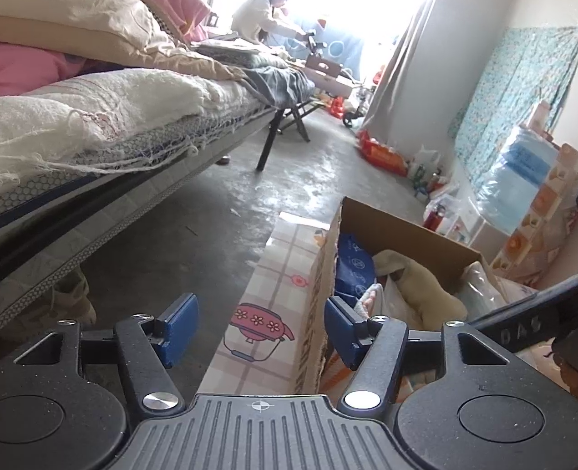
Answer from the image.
Measured from the camera, the spot at pixel (386,22) is three hundred eight centimetres away.
Of the two, the floor mat located at (284,286) and the bed located at (33,140), the one nearest the camera is the bed.
The distance between the lens and the spot at pixel (509,12) is one hundred eighty-three centimetres.
Of the spot at pixel (83,215) and the spot at pixel (523,210), the lower depth value goes to the spot at pixel (83,215).
The image puts the spot at pixel (140,252) at a depth of ninety-two centimetres.
Comparing how far the spot at pixel (404,28) and the spot at pixel (337,177) are from the camera, the farther is the spot at pixel (404,28).
